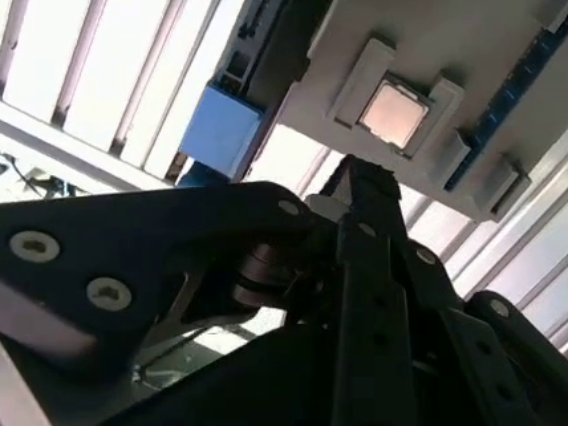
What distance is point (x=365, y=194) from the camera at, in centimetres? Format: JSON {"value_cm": 14}
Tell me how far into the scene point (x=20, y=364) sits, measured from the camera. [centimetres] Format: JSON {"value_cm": 7}
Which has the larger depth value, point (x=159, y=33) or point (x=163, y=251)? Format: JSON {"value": "point (x=159, y=33)"}
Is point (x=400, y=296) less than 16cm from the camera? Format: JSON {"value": true}
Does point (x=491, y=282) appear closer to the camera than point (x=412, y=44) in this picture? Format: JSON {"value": false}
